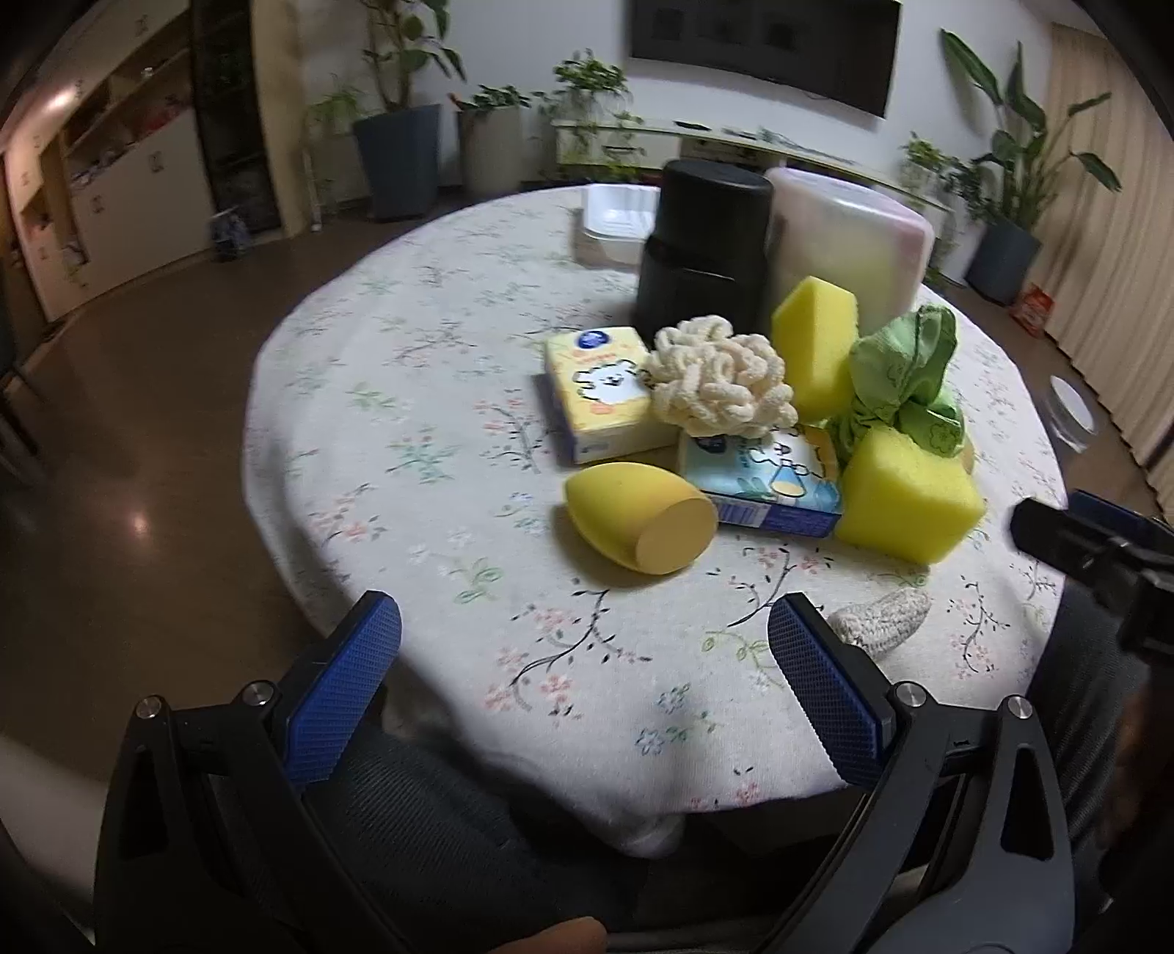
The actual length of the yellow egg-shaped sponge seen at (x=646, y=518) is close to 57 millimetres.
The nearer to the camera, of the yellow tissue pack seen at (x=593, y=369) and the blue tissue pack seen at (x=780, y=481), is the blue tissue pack.
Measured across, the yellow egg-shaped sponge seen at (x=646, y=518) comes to 37 millimetres.
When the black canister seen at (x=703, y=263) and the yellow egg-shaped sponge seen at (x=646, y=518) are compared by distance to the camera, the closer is the yellow egg-shaped sponge.
